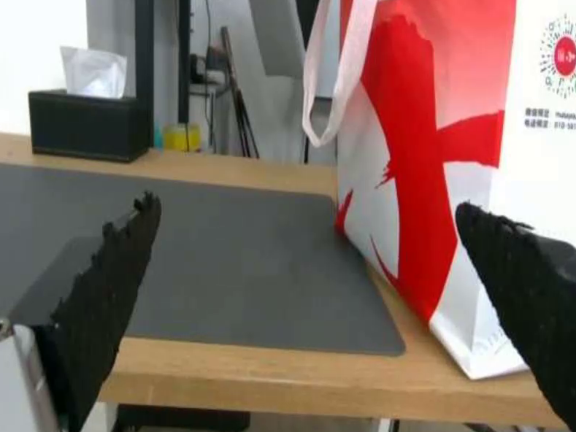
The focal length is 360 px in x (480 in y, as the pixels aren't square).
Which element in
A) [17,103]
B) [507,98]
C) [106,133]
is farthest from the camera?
[17,103]

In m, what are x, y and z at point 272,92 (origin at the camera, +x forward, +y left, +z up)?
(3.009, 0.125, 0.800)

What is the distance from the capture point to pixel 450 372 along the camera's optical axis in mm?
293

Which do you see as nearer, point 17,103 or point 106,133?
point 106,133

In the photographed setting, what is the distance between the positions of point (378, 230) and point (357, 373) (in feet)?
0.392

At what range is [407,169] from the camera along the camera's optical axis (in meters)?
0.305

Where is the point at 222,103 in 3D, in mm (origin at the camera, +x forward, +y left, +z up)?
(2253, 420, 544)

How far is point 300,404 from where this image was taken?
267 millimetres

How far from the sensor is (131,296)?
9.7 centimetres

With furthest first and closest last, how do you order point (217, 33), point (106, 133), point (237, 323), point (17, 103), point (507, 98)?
point (217, 33), point (17, 103), point (106, 133), point (237, 323), point (507, 98)

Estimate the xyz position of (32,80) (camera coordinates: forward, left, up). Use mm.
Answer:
(808, 609, 242)

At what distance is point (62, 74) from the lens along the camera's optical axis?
2.657ft

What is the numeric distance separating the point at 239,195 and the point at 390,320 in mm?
343

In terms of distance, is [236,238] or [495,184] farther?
[236,238]

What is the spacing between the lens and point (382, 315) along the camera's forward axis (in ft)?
1.139

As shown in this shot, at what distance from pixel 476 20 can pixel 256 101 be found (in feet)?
9.415

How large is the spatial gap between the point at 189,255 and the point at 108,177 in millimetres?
301

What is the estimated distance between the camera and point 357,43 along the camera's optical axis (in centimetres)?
28.7

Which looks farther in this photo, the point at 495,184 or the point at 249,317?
the point at 249,317

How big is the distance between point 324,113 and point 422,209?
269.8 cm

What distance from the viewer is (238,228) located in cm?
48.9

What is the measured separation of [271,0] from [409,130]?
1.692m

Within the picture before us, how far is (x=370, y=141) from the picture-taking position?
13.30 inches
